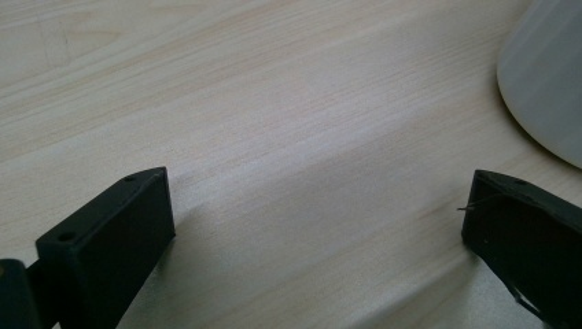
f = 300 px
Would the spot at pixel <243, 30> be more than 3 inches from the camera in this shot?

Yes.

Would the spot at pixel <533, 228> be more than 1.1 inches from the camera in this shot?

Yes.

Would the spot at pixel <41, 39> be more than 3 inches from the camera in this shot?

Yes.

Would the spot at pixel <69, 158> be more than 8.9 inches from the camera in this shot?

No.

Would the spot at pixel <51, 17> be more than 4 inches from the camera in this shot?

Yes.

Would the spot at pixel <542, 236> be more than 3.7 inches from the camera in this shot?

No.

